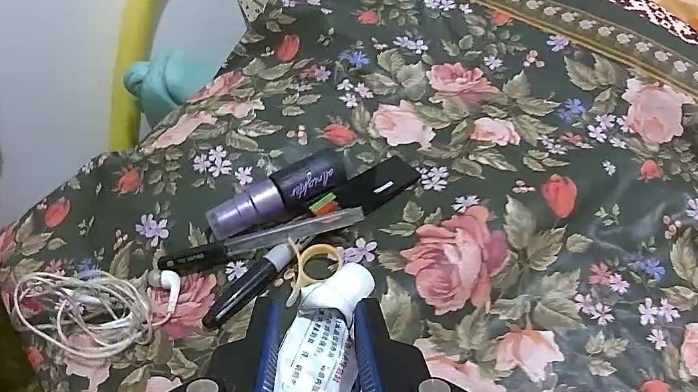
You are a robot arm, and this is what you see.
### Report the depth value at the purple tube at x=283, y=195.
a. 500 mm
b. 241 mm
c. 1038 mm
b.

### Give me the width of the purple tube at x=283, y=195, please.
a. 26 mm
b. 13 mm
a.

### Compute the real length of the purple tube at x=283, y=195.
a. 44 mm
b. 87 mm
b.

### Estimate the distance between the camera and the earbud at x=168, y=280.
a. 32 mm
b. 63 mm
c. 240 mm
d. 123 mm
c.

